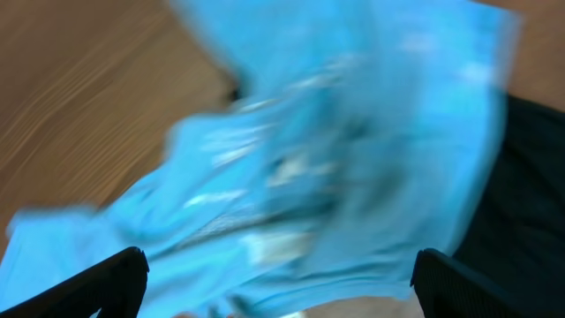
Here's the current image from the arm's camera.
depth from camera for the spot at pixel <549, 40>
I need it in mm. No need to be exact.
Looks like 250 millimetres.
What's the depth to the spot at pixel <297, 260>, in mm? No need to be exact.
293 millimetres or so.
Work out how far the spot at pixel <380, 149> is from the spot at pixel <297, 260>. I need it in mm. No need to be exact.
I get 138 millimetres.
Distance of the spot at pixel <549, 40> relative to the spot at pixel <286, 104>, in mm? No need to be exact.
It's about 238 millimetres.
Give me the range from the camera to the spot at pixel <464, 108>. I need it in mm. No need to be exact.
Maybe 263 millimetres.
